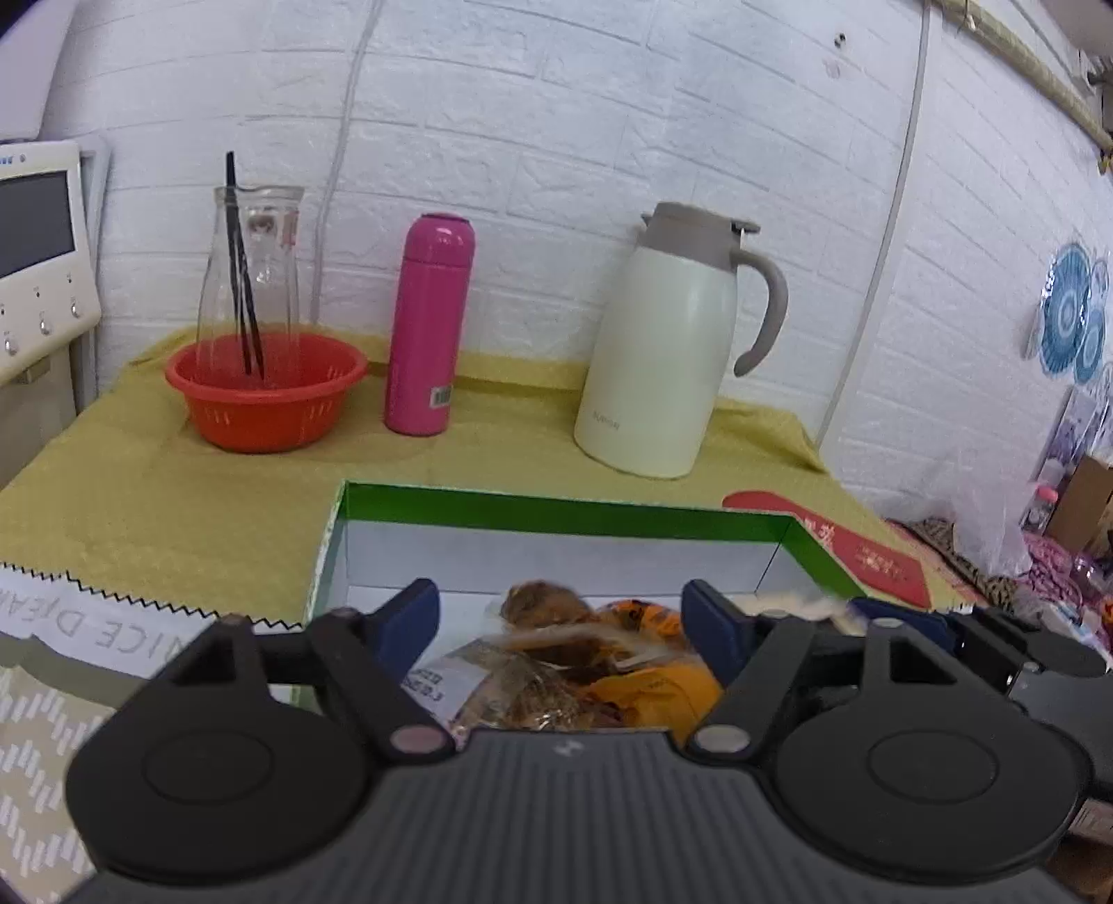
**Which border of the frame, right or left, lies furthest from the orange-red bowl located at (x=264, y=396)?**
right

**Panning which way, left or right, would carry the orange-red bowl located at (x=264, y=396) out of view before it ever reaches the centre?**
right

**Were the wrist camera rolled upside down about its lens axis, would the pink flask show up to the right or left of the white jug?**
right

**After turning the printed photo 360 degrees, which side of the pink flask is the white jug on, right or left?**
right

